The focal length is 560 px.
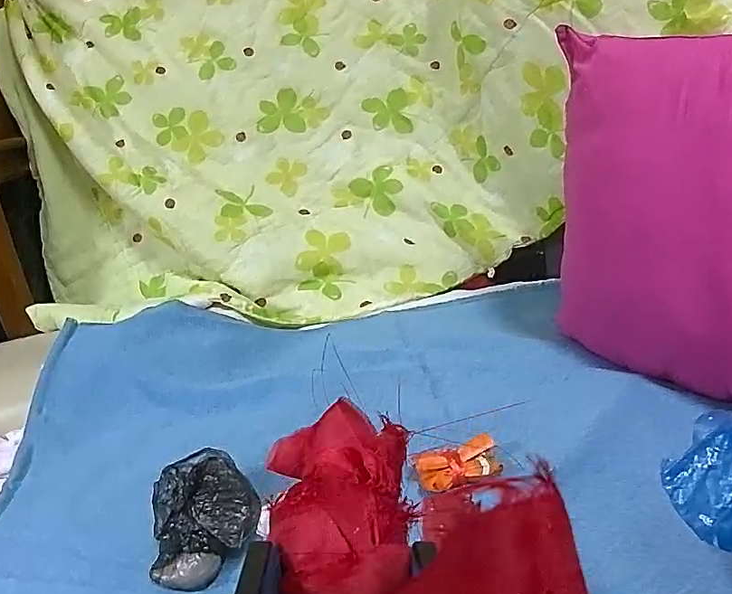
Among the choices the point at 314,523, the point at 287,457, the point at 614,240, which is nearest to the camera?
the point at 314,523

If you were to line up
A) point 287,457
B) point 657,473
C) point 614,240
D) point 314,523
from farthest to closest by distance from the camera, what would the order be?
1. point 614,240
2. point 657,473
3. point 287,457
4. point 314,523

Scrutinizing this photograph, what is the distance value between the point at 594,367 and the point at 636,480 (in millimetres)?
189

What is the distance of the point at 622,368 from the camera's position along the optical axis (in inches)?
22.21

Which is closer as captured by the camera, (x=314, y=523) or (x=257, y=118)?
(x=314, y=523)

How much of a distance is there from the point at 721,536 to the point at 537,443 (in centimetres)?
35.0

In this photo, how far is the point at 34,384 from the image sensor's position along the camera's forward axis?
2.322 feet

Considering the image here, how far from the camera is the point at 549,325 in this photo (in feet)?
2.31

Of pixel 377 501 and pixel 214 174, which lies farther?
pixel 214 174

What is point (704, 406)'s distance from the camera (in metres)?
0.47

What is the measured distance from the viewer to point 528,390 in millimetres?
545

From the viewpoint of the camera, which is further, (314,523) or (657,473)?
(657,473)

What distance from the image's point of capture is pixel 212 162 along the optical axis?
1.00 m

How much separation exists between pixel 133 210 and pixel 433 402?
2.182 ft

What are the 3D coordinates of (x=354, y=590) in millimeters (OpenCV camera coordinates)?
(-2, 54, 91)

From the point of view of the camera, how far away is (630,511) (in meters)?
0.36

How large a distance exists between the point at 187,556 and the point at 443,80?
0.90m

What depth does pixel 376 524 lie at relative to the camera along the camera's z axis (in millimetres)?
109

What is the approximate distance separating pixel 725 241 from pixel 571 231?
191mm

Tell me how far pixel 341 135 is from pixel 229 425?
2.103ft

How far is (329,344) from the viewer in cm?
72.9

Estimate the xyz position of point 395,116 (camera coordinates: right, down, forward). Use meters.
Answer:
(0.059, -0.350, 1.025)

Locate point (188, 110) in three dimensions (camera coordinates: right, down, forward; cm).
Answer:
(-32.9, -37.2, 99.3)
